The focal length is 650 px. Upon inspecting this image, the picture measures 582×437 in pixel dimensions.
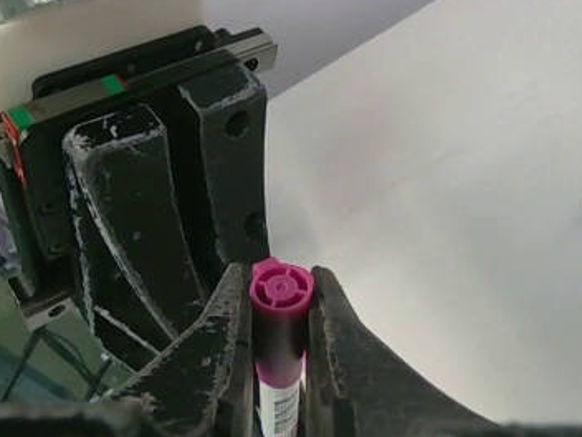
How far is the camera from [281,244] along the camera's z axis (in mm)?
556

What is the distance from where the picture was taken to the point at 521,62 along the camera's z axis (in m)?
0.56

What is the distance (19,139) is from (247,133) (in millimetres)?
55

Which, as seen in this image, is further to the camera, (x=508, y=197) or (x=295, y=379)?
(x=508, y=197)

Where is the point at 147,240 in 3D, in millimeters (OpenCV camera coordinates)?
(-35, 5, 161)

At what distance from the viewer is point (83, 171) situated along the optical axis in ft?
0.47

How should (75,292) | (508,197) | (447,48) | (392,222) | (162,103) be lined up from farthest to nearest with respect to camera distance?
1. (447,48)
2. (392,222)
3. (508,197)
4. (75,292)
5. (162,103)

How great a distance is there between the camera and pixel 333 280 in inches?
5.31

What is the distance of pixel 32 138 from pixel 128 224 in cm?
2.9

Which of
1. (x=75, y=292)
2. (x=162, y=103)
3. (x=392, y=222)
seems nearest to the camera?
(x=162, y=103)

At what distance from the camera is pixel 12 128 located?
0.466ft

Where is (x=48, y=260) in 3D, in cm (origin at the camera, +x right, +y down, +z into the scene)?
(-7.3, 1.3, 19.5)

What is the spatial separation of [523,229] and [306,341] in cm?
36.1

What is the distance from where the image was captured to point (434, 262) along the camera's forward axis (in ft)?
1.54

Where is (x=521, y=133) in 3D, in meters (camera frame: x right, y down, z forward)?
(0.182, -0.067, 0.508)

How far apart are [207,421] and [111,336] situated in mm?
143

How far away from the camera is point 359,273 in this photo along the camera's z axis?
49.6cm

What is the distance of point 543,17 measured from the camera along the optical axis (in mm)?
582

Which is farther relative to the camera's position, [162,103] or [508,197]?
[508,197]

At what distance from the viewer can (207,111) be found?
0.15 metres

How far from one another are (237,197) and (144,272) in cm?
3.1

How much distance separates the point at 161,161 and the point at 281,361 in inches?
2.20

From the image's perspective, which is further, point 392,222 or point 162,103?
point 392,222
